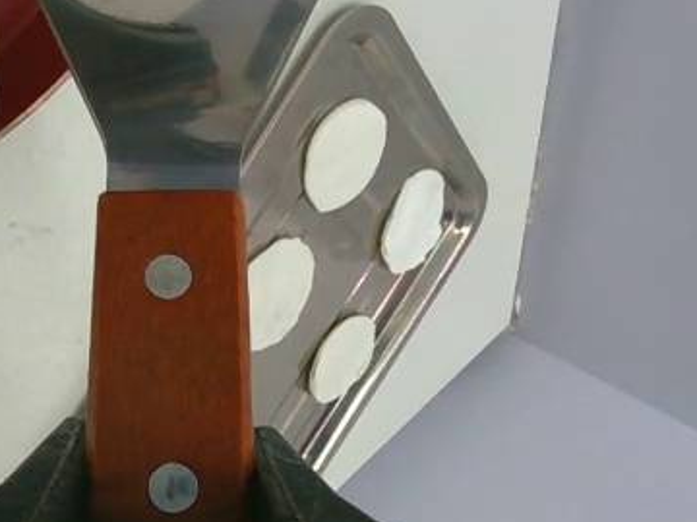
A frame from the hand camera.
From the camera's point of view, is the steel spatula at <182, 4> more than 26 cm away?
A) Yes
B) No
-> B) No
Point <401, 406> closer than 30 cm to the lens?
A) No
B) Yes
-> A) No
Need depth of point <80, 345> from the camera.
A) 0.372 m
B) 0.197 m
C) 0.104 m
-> A) 0.372 m
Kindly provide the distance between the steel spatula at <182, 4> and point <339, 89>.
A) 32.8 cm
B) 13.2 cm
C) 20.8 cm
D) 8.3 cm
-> A) 32.8 cm
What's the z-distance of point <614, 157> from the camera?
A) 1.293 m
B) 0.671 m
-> B) 0.671 m
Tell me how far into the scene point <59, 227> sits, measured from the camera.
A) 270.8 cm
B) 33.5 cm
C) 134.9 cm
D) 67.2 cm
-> B) 33.5 cm
